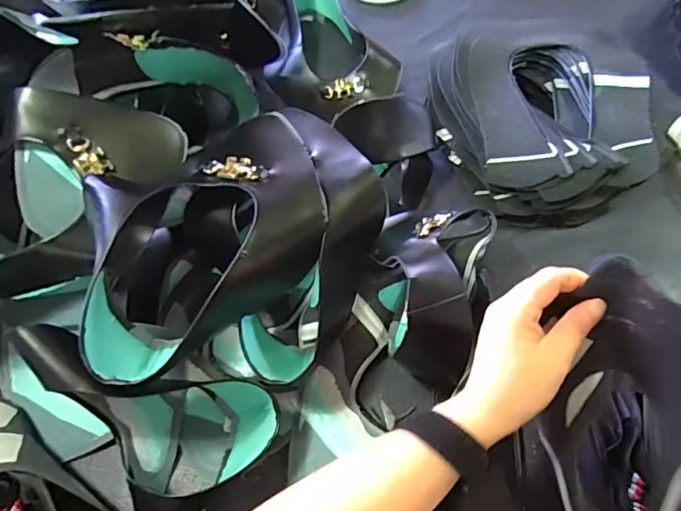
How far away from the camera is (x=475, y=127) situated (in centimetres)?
56.8

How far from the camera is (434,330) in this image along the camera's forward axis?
46.6 centimetres

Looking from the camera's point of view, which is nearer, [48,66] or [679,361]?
[679,361]

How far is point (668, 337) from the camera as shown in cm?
25.8

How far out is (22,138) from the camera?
17.87 inches

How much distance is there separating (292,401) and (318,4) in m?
0.58

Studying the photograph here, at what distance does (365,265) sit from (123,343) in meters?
0.20

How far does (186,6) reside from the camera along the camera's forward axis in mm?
482

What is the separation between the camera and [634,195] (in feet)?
1.80

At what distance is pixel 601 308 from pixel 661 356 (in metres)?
0.04

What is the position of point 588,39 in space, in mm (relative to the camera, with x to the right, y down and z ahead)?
(315, -271, 615)

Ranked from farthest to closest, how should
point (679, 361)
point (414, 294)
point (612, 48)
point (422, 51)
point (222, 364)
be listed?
point (422, 51)
point (612, 48)
point (222, 364)
point (414, 294)
point (679, 361)

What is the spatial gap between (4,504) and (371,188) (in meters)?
0.37

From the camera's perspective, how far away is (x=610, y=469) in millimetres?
342

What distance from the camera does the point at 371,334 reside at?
1.521 feet

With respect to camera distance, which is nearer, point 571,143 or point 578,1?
point 571,143

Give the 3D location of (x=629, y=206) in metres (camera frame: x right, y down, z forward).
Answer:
(0.335, -0.057, 0.540)

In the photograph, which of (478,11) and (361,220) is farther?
(478,11)

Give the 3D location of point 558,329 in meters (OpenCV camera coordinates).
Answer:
(0.134, 0.045, 0.284)

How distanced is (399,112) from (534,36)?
0.25 m

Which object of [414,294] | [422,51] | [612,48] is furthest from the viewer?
[422,51]

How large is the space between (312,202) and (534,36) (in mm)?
426

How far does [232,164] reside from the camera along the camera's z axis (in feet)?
1.43
